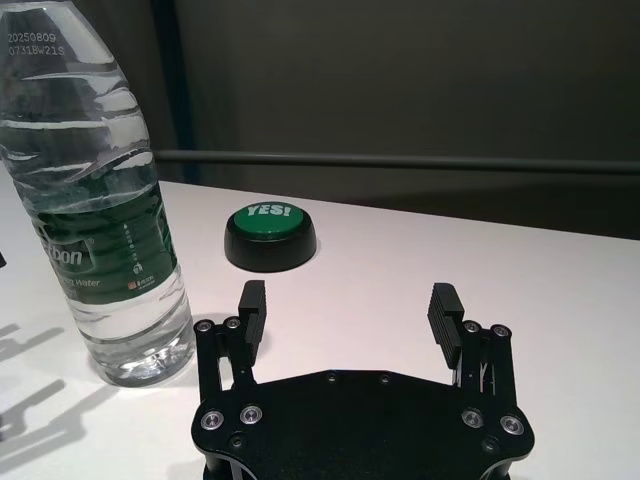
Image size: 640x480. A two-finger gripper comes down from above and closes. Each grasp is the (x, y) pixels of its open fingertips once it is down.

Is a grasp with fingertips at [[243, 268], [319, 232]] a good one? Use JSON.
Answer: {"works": true}

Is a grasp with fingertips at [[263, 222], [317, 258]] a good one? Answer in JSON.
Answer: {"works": true}

